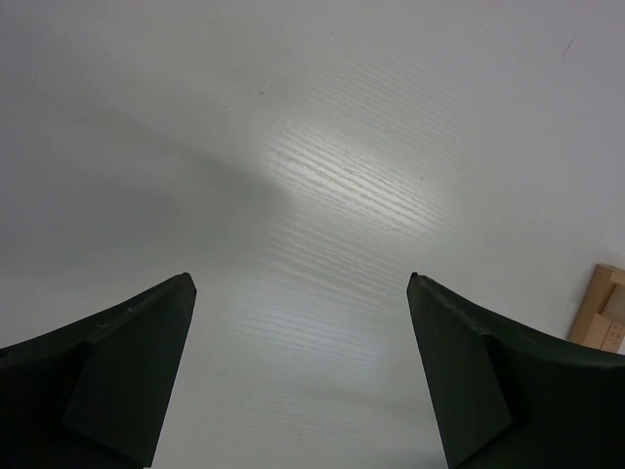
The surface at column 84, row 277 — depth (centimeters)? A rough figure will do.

Approximately 21 centimeters

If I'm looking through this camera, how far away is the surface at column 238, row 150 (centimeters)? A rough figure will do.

Approximately 21 centimeters

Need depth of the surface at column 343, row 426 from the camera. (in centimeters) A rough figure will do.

Approximately 30 centimeters

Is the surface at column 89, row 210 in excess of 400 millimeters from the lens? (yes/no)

No

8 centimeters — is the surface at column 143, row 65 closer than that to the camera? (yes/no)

No

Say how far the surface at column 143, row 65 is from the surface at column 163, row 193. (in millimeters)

Approximately 65 millimeters

